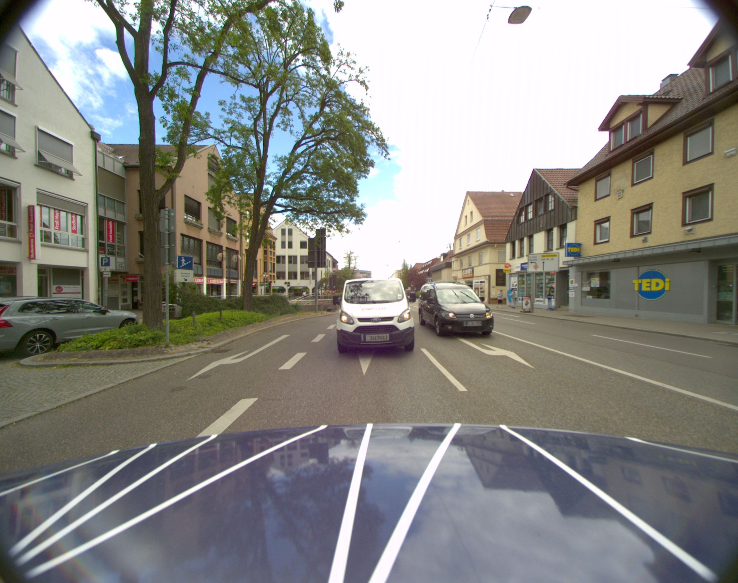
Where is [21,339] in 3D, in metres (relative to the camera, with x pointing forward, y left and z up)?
(6.91, 9.32, -1.20)

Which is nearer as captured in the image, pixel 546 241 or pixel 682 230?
pixel 682 230

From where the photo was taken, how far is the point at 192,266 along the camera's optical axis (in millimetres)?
14520

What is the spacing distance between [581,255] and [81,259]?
104ft

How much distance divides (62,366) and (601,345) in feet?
45.7

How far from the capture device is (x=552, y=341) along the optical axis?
8.07m

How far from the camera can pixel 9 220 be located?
1345cm

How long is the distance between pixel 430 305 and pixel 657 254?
36.2ft

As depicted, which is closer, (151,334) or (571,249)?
(151,334)

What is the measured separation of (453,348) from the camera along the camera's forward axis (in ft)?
24.0

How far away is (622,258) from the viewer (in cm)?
1330

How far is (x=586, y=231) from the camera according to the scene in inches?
653

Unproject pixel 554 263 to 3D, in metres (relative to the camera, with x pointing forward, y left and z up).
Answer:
(16.73, -11.86, 1.98)

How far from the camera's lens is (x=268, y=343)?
8.93 metres

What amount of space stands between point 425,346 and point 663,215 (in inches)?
553

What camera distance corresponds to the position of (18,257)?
43.2ft

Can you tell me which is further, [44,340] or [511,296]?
[511,296]

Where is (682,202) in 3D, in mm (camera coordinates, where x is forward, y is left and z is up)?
(11499, -13866, 4068)

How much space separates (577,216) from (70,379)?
24405 mm

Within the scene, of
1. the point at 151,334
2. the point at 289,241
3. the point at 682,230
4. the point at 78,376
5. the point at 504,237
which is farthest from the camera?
the point at 289,241

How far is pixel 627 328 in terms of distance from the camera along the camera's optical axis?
1064cm

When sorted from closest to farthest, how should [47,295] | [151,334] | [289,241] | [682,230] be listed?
1. [151,334]
2. [682,230]
3. [47,295]
4. [289,241]

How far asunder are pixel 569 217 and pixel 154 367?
76.4 ft
